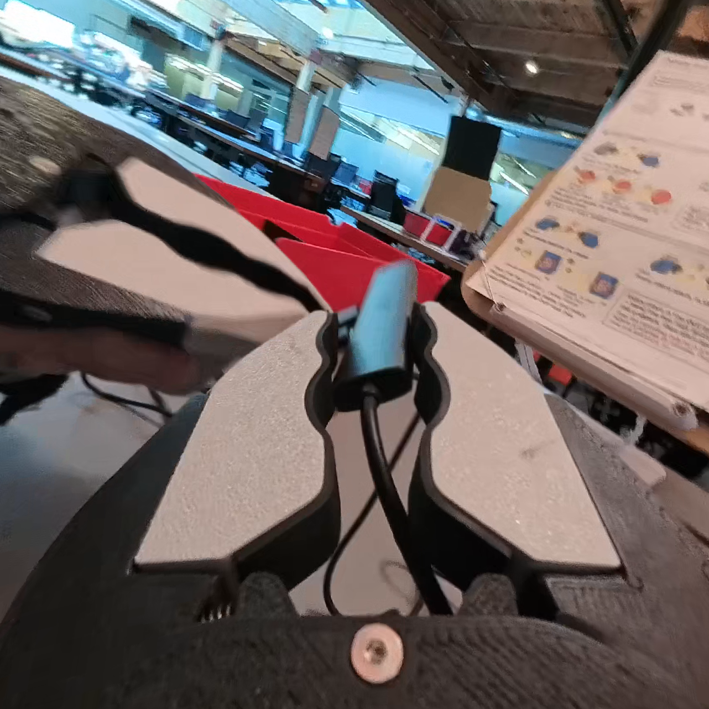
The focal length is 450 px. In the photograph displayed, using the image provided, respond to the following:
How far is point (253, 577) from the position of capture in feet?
0.204

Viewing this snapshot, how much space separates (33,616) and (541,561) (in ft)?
0.221

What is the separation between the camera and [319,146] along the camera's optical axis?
320.2 centimetres

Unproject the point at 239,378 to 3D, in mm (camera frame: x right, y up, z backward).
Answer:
(-25, -5, -100)

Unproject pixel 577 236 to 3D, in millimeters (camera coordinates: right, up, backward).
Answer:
(252, 133, -485)

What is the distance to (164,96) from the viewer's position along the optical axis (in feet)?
14.141

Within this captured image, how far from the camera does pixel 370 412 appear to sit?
0.111m

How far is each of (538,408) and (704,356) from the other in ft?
1.344

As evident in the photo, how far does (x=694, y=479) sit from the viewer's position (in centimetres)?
184.6

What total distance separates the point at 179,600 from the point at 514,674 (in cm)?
4.2

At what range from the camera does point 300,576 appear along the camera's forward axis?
77mm

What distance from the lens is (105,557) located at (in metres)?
0.066

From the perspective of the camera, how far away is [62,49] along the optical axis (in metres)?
4.647

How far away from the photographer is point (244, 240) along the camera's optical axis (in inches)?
6.57

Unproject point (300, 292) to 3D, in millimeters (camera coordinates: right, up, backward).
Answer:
(-21, 24, -173)

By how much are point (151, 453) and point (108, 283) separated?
68 millimetres

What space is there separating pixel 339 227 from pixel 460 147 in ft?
5.373
